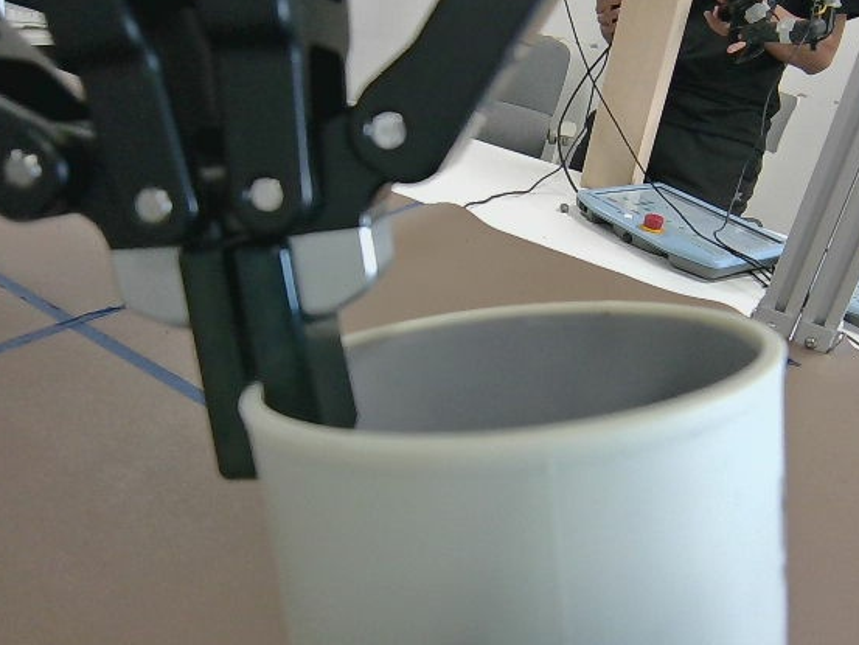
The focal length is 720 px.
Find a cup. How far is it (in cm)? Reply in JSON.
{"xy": [546, 504], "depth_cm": 9.5}
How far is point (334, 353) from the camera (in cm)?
13.3
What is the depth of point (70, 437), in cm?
37.5
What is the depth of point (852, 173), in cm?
54.0
